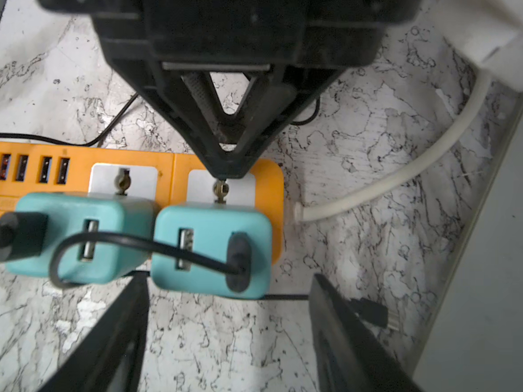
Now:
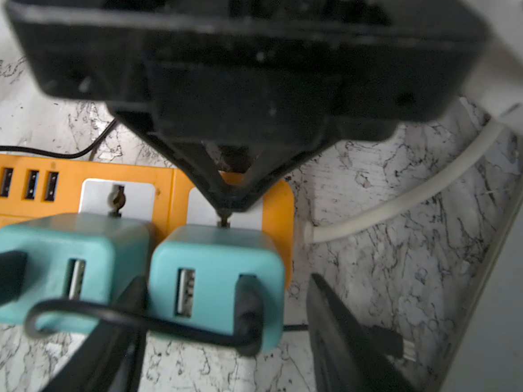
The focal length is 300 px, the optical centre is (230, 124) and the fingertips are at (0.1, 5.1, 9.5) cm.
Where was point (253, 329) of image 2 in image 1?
[242, 266]
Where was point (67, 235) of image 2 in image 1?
[82, 200]
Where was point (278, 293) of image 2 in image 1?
[267, 249]
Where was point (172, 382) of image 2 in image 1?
[173, 355]
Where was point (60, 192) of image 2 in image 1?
[70, 176]
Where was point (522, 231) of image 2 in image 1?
[494, 208]
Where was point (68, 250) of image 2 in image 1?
[83, 212]
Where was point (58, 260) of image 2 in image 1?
[75, 221]
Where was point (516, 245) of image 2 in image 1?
[489, 219]
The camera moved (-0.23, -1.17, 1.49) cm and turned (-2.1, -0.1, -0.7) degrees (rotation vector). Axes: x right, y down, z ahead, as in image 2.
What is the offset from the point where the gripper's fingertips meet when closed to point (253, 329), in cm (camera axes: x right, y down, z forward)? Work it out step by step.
Same point in image 1: (242, 266)
Lens distortion: small
Without the rotation = (242, 266) rotated by (2.1, 0.1, 0.7) degrees = (241, 253)
Parallax in y = 253 − 329 = -76 px
Pixels from centre = 253 − 124 = 129 px
Depth = (focal length × move down − pixels from centre × move ahead) ÷ parallax = (300 × (-1.17) − 129 × 1.49) ÷ (-76) = (-351 − 192.21) ÷ (-76) = -543.21 ÷ (-76) = 7.1 cm
Right of the camera ≈ 0.5 cm
Down from the camera ≈ 4.6 cm
Offset = (right, down, depth) − fingertips = (0.5, 4.6, 7.1) − (0.1, 5.1, 9.5) = (0.4, -0.5, -2.4) cm
Between the fingers? maybe
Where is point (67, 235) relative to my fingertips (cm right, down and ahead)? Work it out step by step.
Same point in image 1: (82, 200)
Lens distortion: small
Without the rotation = (82, 200) rotated by (2.1, 0.1, 0.7) degrees = (83, 187)
Parallax in y = 187 − 235 = -48 px
Pixels from centre = 187 − 124 = 63 px
Depth = (focal length × move down − pixels from centre × move ahead) ÷ parallax = (300 × (-1.17) − 63 × 1.49) ÷ (-48) = (-351 − 93.87) ÷ (-48) = -444.87 ÷ (-48) = 9.3 cm
Right of the camera ≈ -5.0 cm
Down from the camera ≈ 3.2 cm
Offset = (right, down, depth) − fingertips = (-5.0, 3.2, 9.3) − (0.1, 5.1, 9.5) = (-5.1, -1.9, -0.2) cm
Between the fingers? no
